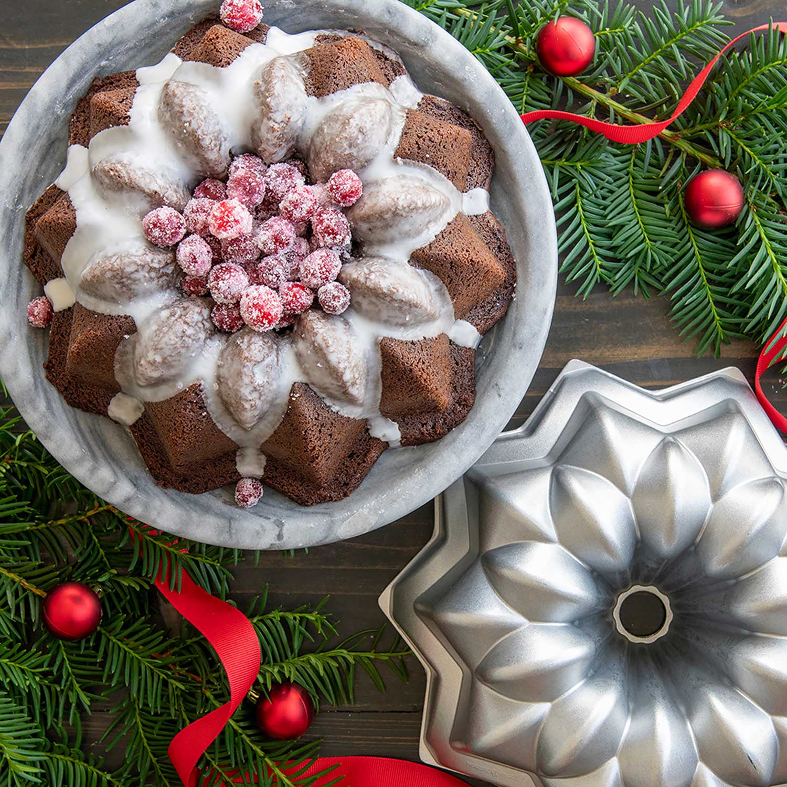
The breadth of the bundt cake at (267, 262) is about two hundred three millimetres.
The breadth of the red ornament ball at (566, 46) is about twenty-nine millimetres.
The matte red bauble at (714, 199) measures thirty millimetres across.
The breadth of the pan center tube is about thirty-one millimetres.
